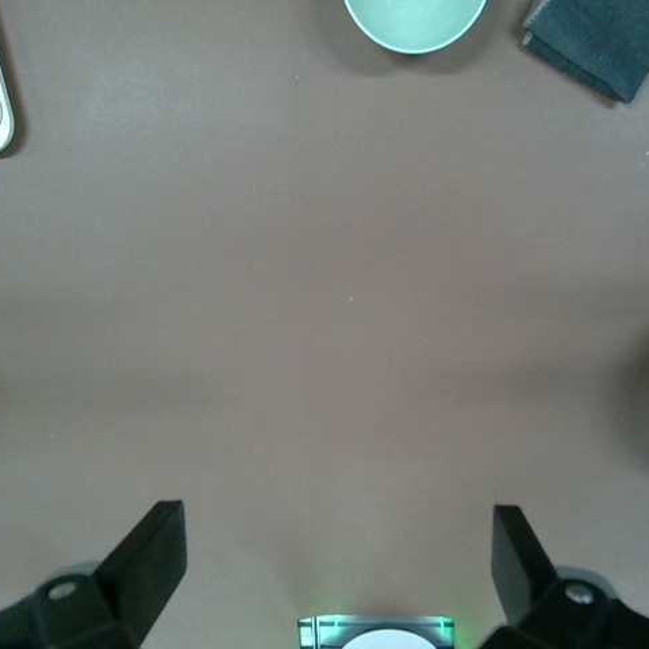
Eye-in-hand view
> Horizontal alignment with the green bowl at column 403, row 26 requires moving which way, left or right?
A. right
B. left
A
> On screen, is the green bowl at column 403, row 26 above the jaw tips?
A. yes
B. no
A
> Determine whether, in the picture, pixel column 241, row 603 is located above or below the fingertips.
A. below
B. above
A
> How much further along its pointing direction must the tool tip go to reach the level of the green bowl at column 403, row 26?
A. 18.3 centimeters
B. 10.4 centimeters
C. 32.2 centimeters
C
